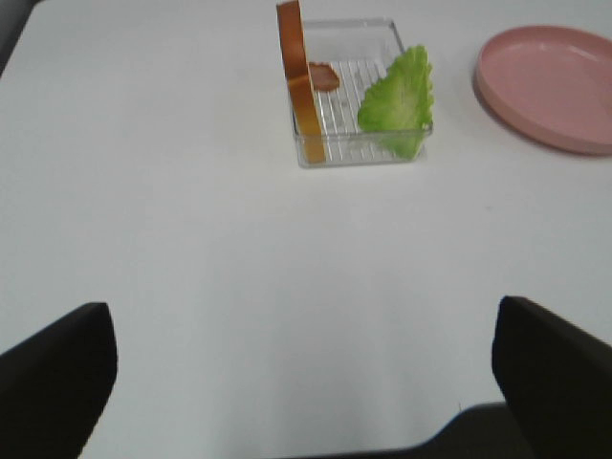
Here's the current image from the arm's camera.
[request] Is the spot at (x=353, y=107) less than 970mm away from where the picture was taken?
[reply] yes
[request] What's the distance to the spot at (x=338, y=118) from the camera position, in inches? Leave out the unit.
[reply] 20.2
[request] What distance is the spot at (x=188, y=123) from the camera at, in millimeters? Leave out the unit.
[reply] 499
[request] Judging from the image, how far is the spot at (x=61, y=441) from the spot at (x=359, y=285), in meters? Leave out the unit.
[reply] 0.307
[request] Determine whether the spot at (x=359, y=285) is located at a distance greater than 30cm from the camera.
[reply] yes
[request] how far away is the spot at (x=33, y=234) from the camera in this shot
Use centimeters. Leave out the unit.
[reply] 41.0
